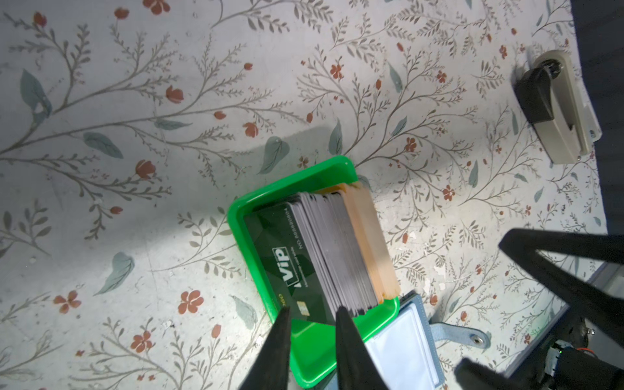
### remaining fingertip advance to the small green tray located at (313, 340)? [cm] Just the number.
5

